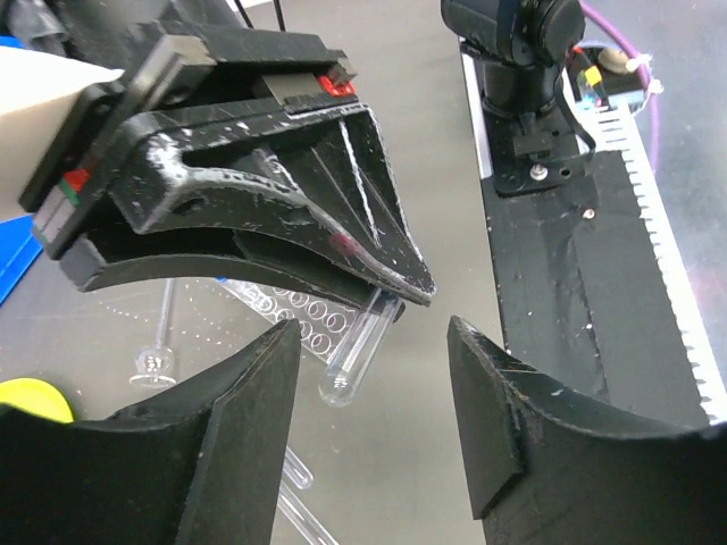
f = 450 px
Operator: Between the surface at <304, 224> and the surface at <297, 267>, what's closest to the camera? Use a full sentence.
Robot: Out of the surface at <304, 224> and the surface at <297, 267>, closest to the camera is the surface at <304, 224>.
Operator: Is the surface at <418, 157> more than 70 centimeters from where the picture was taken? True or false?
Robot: False
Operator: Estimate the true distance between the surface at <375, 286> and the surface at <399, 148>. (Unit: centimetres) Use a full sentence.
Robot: The vector from the surface at <375, 286> to the surface at <399, 148> has a length of 27.1 centimeters.
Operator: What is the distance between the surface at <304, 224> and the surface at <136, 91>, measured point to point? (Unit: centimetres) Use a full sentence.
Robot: Measured in 3D, the distance from the surface at <304, 224> to the surface at <136, 91> is 5.5 centimeters.
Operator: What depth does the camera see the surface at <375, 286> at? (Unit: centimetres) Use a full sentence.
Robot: The surface at <375, 286> appears at a camera distance of 17.7 centimeters.
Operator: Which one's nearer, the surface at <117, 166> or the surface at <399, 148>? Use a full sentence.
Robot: Looking at the surface at <117, 166> and the surface at <399, 148>, what sits nearer the lens is the surface at <117, 166>.
